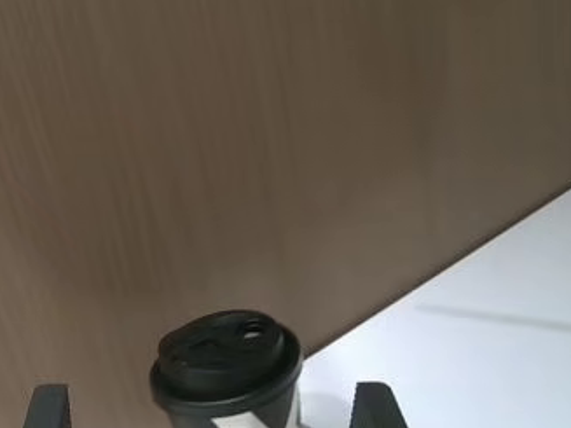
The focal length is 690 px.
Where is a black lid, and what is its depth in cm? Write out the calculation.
Position in the image: (226, 358)
Opposite edges: (154, 363), (299, 363)
Size in pixels = 299 - 154 = 145 px
Physical size ~ 8.1 cm
Distance from the camera = focal length * physical size / size in pixels = 690 * 8.1 / 145 = 38.5 cm
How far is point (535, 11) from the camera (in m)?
0.65
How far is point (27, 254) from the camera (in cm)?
41.3
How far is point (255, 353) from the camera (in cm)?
37.2
